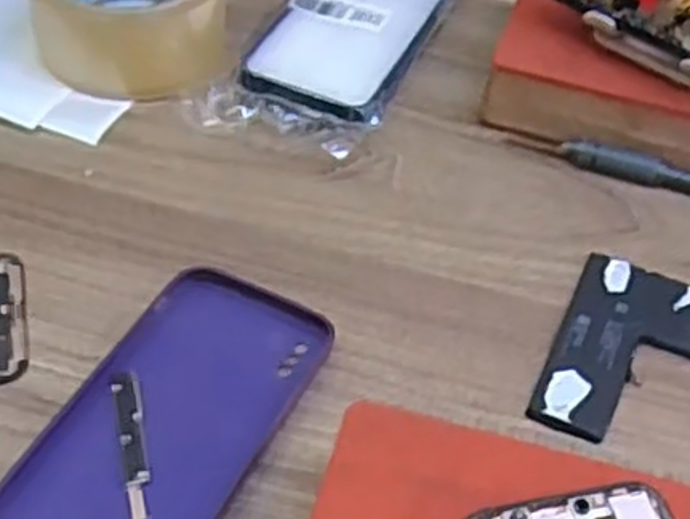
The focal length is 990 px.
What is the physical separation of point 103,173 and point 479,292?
18.4 centimetres

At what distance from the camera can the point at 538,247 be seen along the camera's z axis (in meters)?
0.450

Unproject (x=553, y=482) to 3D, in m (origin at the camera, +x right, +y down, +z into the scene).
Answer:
(0.068, 0.072, 0.321)

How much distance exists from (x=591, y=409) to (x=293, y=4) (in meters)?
0.280

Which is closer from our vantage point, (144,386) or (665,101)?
(144,386)

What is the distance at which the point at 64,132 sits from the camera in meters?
0.483

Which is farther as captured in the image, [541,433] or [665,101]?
[665,101]

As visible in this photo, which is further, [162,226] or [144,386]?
[162,226]

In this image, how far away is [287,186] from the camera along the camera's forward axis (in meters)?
0.466

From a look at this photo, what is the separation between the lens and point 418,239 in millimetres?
450

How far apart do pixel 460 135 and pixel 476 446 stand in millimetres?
211

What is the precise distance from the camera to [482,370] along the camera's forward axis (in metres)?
0.403

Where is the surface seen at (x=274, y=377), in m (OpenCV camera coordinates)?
(-0.028, 0.046, 0.392)

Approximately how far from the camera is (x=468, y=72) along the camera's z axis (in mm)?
527

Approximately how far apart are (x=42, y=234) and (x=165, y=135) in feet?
0.273

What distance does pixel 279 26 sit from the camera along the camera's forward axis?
1.741ft

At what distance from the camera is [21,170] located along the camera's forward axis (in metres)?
0.465

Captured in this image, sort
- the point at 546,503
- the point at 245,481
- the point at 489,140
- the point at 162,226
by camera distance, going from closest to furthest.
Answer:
the point at 546,503 < the point at 245,481 < the point at 162,226 < the point at 489,140

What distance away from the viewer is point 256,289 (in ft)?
1.379

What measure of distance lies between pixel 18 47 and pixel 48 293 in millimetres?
156

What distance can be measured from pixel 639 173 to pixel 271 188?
177 millimetres

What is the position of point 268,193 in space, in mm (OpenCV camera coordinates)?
(-36, -31, 463)

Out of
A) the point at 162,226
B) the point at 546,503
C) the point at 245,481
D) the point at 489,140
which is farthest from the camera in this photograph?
the point at 489,140
